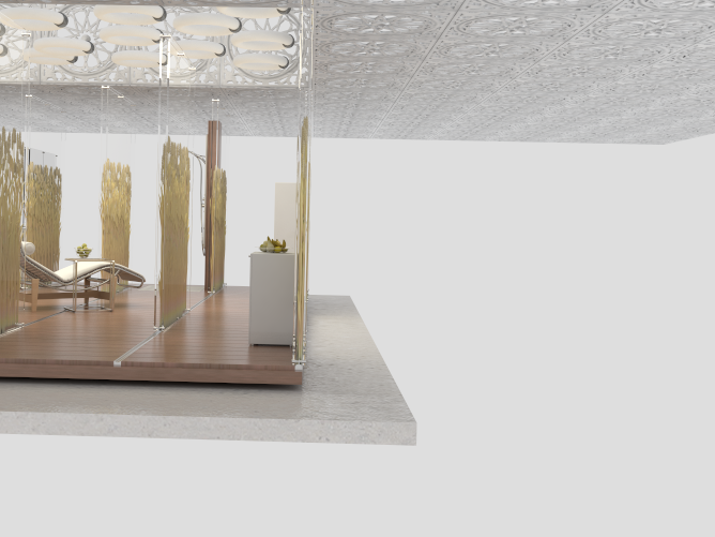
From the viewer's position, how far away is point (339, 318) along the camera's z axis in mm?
11513

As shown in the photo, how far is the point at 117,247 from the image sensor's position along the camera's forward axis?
479 inches

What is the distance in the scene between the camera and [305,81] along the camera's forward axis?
503 inches

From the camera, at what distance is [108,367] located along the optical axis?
6.42 metres

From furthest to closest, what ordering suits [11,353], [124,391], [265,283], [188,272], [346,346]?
1. [188,272]
2. [346,346]
3. [265,283]
4. [11,353]
5. [124,391]

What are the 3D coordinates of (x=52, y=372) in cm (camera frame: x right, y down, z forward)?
(-208, 71, 640)

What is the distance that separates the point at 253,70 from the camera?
41.7 ft

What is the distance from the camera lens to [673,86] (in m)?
12.2

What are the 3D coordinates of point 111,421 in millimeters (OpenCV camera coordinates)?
(-1439, 898, 5518)

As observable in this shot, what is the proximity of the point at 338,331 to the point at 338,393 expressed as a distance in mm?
3689

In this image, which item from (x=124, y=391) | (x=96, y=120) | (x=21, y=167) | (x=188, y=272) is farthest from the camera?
(x=96, y=120)

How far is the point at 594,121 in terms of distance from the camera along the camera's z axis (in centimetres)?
1621

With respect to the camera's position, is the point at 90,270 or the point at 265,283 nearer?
the point at 265,283

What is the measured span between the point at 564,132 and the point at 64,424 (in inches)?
560

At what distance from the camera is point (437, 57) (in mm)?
10216

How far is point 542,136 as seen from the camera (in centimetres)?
1901

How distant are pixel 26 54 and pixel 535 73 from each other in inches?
234

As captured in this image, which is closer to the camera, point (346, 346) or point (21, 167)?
point (21, 167)

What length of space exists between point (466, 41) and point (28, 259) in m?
4.96

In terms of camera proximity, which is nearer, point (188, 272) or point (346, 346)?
point (346, 346)

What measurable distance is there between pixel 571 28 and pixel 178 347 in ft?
14.9

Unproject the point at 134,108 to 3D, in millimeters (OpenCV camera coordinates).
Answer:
(-3124, -2232, 13032)

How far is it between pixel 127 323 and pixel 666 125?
11262 mm
